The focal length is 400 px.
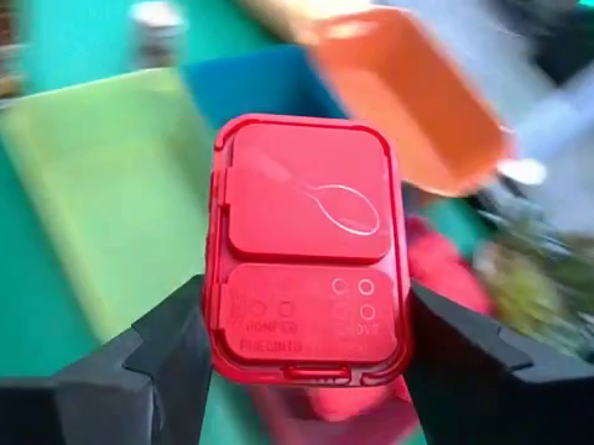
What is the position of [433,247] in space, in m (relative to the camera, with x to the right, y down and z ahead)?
(0.099, 0.019, 0.303)

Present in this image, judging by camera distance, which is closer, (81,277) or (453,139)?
(81,277)

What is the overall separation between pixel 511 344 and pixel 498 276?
31.1 centimetres

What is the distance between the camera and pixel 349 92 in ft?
1.546

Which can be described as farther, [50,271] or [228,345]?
[50,271]

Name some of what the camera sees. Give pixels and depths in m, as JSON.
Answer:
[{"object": "pink spice box", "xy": [306, 247], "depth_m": 0.087}]

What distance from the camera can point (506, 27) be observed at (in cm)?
271.5

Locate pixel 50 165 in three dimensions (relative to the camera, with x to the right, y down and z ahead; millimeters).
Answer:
(-202, -47, 313)

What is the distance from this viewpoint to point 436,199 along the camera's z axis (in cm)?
36.3

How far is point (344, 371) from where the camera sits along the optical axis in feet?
0.274

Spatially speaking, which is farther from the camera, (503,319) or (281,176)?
(503,319)

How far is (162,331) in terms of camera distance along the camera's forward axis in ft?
0.236

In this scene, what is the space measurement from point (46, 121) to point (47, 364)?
0.174m

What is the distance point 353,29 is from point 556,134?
1808mm

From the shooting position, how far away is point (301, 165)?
0.095 meters

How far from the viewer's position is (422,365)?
0.285 ft

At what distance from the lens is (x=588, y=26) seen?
246.6 centimetres

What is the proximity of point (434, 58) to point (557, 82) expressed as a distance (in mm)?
2746
